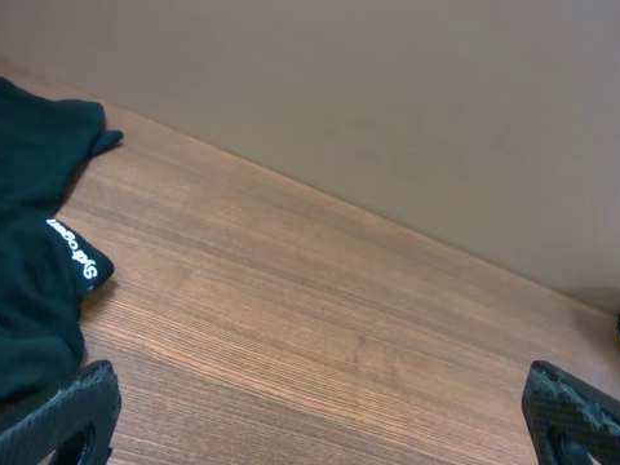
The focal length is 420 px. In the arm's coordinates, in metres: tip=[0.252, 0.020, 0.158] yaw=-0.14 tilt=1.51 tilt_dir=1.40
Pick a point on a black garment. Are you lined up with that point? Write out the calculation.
Black garment: pixel (7, 269)
Spot straight below the gripper: below the image
Gap right in the image ~ -0.149 m
Gap up in the image ~ 0.143 m
Image right, in the arm's axes = (cos(yaw), sin(yaw)) = (cos(-0.14), sin(-0.14)) = (0.990, -0.140)
Image up, in the arm's axes = (-sin(yaw), cos(yaw)) = (0.140, 0.990)
Move = gap right * image right + gap up * image up = -0.149 * (0.990, -0.140) + 0.143 * (0.140, 0.990) = (-0.127, 0.162) m
Target = tip + move = (0.252, 0.020) + (-0.127, 0.162) = (0.125, 0.182) m
Distance to move = sqrt((-0.127)**2 + 0.162**2) = 0.206 m
Lined up (within 0.02 m)? 0.206 >= 0.02, so no
